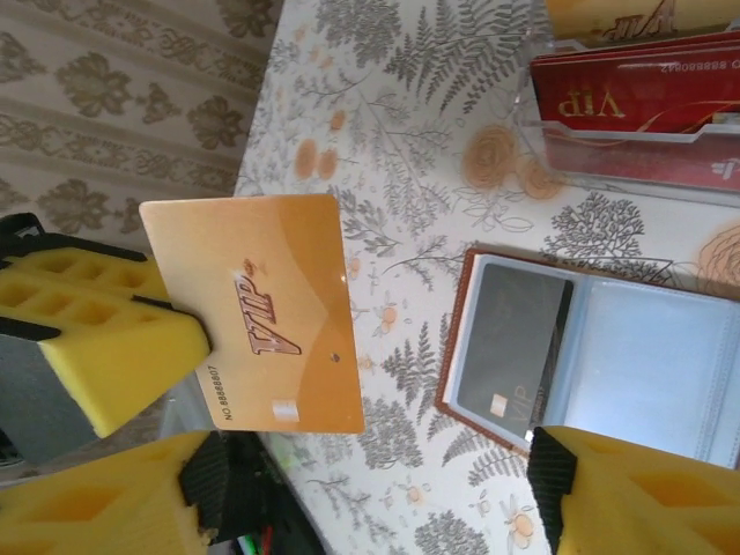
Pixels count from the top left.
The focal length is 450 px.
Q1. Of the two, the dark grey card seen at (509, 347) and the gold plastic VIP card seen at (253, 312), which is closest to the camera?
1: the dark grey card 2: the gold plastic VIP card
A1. 2

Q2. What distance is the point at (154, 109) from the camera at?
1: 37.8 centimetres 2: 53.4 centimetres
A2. 2

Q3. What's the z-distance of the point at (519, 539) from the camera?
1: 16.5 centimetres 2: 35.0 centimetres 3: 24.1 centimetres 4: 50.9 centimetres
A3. 3

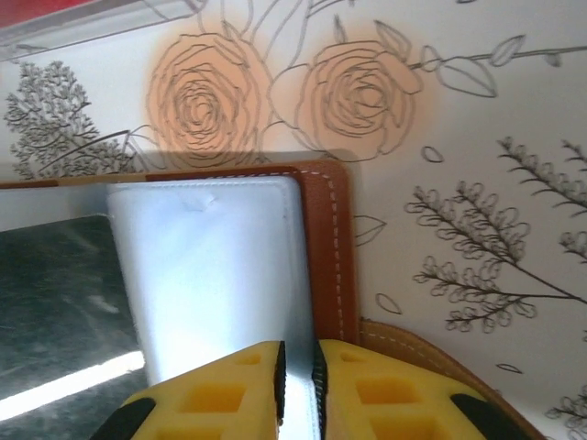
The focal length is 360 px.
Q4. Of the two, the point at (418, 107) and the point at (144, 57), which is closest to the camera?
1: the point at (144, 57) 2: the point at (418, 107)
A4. 2

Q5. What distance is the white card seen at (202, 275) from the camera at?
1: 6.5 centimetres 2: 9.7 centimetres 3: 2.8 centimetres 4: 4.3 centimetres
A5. 2

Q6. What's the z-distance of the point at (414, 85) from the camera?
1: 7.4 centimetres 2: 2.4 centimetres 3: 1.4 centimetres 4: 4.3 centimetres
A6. 1

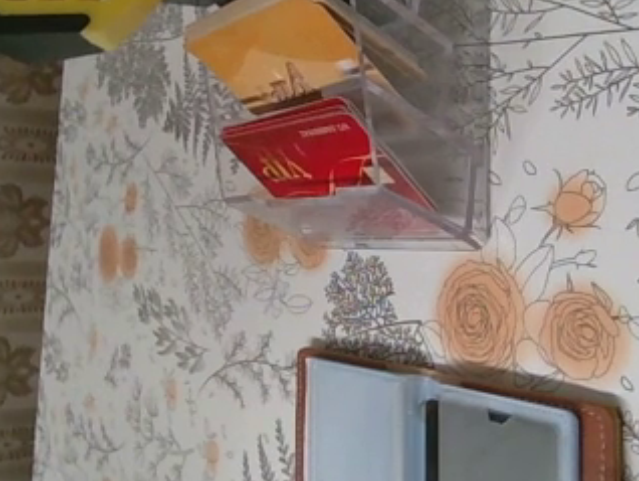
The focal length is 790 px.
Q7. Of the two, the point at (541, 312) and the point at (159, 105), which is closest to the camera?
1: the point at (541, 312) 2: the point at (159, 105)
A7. 1

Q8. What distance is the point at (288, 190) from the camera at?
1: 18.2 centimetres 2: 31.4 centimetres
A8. 2

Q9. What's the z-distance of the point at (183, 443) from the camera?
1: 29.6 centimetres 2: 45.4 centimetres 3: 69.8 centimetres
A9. 2

